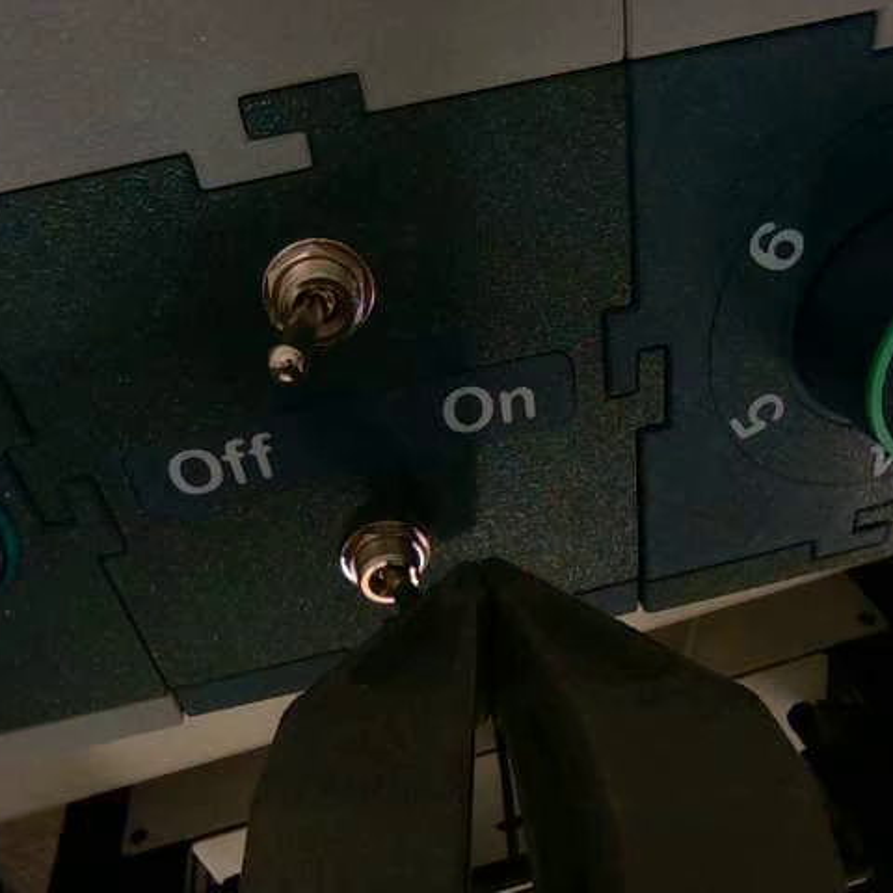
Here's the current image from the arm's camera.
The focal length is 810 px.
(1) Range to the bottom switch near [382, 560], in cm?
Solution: approx. 14.5 centimeters
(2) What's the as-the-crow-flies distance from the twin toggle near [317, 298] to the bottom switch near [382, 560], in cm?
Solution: approx. 5.1 centimeters
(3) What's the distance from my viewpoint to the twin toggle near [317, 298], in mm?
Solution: approx. 119 millimeters
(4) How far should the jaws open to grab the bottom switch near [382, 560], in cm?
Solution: approx. 1.7 centimeters
